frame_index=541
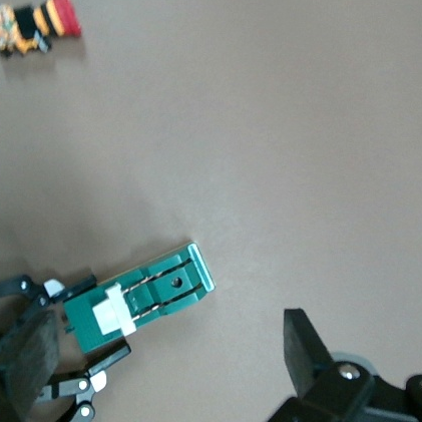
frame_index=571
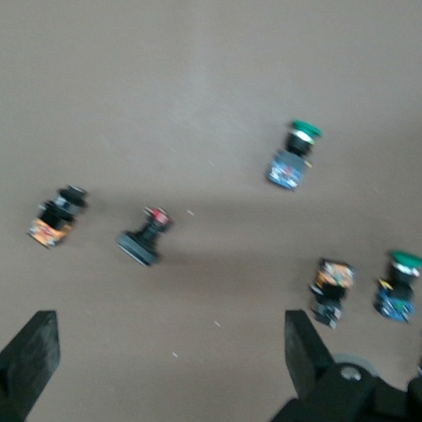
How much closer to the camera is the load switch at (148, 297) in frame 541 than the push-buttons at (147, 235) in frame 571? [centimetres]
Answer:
15.1
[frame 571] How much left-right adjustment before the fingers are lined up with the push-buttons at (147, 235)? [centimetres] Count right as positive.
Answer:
-4.4
